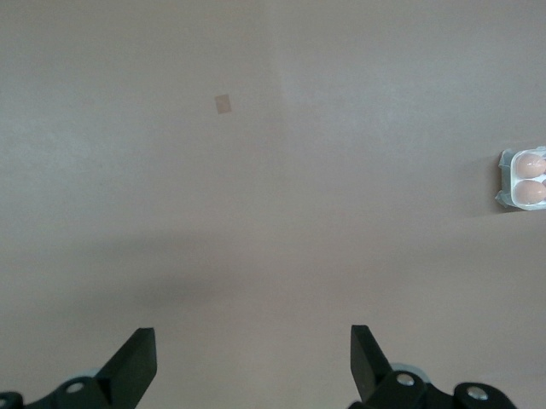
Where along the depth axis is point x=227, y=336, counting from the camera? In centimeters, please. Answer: 61cm
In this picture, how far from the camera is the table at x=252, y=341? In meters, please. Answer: 0.62m
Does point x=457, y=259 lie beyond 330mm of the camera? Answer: yes
